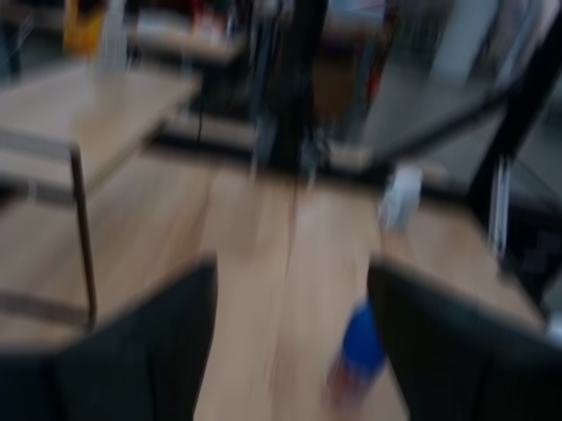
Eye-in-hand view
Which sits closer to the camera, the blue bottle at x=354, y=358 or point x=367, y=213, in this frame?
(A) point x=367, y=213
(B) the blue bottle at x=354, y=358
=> (B) the blue bottle at x=354, y=358
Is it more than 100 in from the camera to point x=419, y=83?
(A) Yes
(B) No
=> (A) Yes
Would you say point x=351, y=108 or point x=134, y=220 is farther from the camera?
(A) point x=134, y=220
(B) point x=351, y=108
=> (B) point x=351, y=108
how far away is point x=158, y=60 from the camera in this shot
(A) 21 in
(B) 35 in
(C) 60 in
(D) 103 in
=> (D) 103 in
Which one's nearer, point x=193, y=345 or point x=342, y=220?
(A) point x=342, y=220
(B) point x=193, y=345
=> (B) point x=193, y=345
